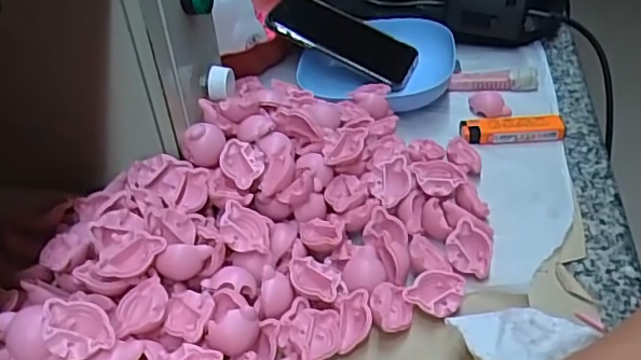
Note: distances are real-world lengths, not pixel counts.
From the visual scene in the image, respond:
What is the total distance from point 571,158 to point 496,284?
5.90 inches

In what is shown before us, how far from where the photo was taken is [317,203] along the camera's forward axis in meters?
0.41

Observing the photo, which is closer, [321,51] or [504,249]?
[504,249]

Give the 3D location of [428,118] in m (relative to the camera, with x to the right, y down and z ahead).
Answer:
(0.093, -0.053, 0.527)

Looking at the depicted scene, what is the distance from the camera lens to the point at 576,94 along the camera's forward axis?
54.3 cm

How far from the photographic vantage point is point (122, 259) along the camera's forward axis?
34.1 centimetres

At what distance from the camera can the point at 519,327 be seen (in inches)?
12.85

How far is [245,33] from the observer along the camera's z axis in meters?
0.60

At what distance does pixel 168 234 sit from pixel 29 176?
0.18 m

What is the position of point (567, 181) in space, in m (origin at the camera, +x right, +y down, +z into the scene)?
(0.184, 0.001, 0.458)

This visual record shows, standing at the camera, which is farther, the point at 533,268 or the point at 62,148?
the point at 62,148

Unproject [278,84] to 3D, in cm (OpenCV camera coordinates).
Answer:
(-3.7, -8.4, 53.9)

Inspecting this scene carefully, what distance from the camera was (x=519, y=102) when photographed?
53.7 centimetres

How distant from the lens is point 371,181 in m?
0.42

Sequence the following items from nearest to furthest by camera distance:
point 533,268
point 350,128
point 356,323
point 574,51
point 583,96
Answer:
point 356,323, point 533,268, point 350,128, point 583,96, point 574,51

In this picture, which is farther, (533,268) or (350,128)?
(350,128)

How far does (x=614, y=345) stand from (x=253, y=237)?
20.2 centimetres

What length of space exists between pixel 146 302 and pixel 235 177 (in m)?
0.10

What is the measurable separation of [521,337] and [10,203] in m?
0.38

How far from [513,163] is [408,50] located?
6.81 inches

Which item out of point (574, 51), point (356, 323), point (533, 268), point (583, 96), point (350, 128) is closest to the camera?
point (356, 323)

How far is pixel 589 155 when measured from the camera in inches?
18.76

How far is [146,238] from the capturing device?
34.3 cm
